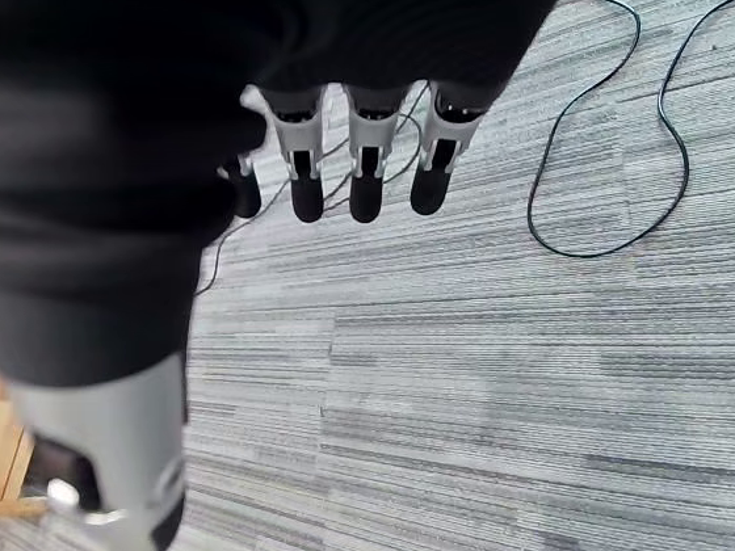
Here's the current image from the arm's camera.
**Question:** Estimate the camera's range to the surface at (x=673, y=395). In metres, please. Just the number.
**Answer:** 0.469

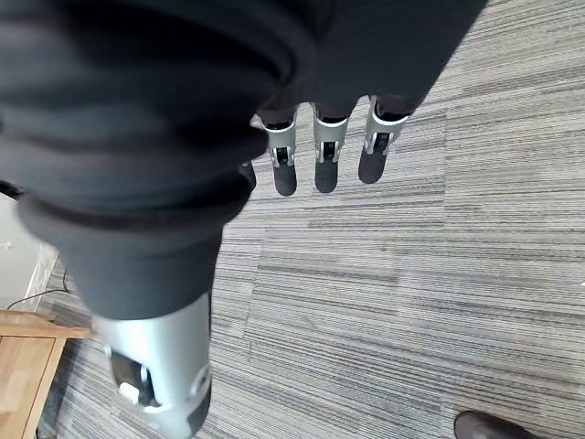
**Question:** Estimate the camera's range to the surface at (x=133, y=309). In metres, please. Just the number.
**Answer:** 0.066

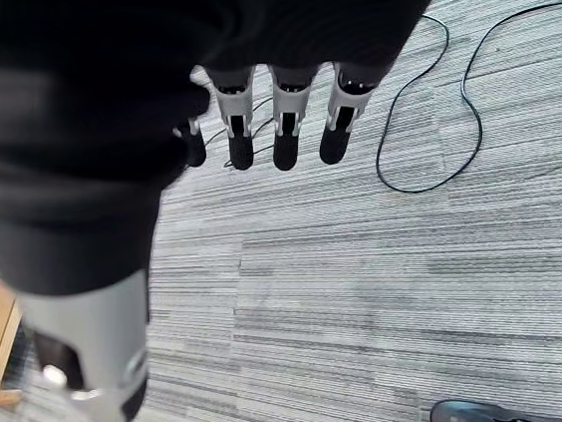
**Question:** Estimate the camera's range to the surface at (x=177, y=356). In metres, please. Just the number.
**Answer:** 0.715

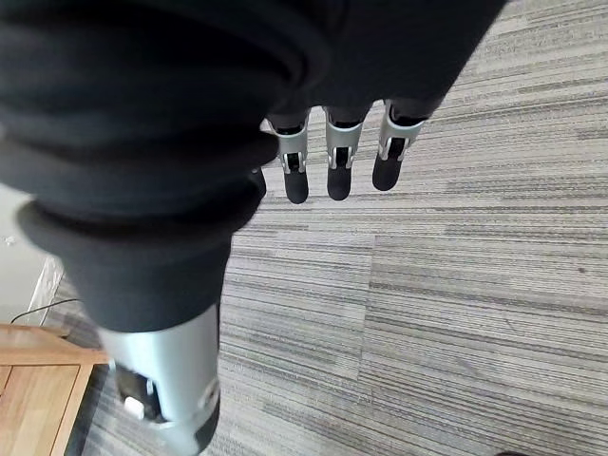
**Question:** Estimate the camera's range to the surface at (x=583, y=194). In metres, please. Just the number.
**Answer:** 0.474

